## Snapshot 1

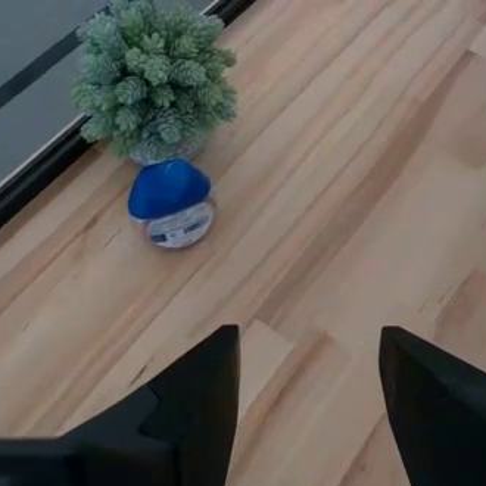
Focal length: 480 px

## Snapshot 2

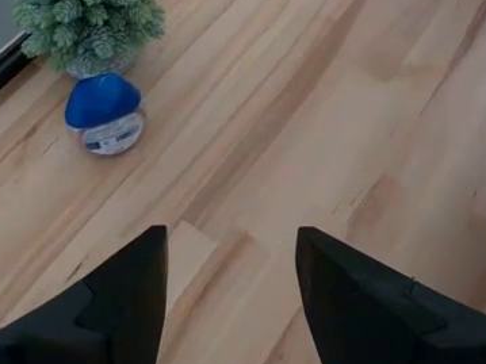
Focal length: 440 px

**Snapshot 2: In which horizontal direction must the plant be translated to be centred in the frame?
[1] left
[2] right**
2

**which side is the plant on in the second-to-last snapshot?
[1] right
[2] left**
2

